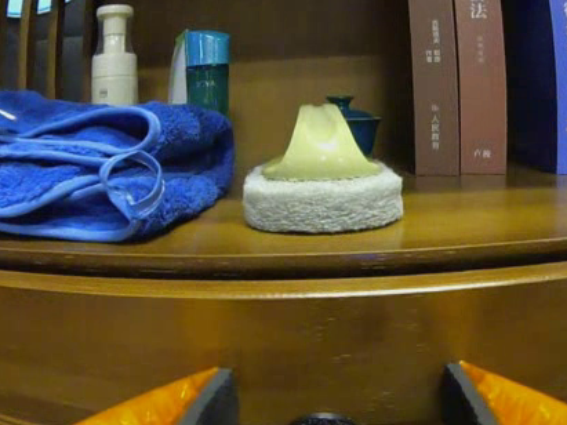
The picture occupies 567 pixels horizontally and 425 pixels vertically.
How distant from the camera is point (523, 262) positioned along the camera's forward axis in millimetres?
149

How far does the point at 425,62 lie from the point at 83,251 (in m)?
0.285

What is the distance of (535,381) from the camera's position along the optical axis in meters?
0.126

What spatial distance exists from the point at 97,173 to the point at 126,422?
0.132 metres

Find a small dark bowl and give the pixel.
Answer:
(355,122)

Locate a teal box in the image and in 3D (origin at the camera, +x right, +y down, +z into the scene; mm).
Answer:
(202, 69), at (-72, -138, 365)

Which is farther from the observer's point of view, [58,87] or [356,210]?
[58,87]

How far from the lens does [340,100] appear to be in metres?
0.398

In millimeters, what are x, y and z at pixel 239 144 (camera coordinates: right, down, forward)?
(-52, -89, 514)

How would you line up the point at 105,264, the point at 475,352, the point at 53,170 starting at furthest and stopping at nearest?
the point at 53,170, the point at 105,264, the point at 475,352

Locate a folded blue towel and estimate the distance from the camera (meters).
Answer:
(60, 164), 0.187 meters

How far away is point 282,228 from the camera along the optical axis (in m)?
0.194

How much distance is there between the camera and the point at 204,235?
0.193 meters

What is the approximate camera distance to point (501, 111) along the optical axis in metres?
0.319

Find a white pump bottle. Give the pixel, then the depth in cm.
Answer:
[115, 57], 37.2 cm

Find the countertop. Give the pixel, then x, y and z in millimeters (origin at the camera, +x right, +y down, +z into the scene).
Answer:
(549,211), at (129, 1, 193)

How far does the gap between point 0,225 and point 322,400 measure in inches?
6.41

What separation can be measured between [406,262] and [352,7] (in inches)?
16.70

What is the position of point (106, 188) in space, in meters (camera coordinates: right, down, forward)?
(-0.068, -0.010, 0.164)

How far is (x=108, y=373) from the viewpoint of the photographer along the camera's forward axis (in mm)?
138

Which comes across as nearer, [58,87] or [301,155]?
[301,155]

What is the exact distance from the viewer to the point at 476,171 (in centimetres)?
33.6
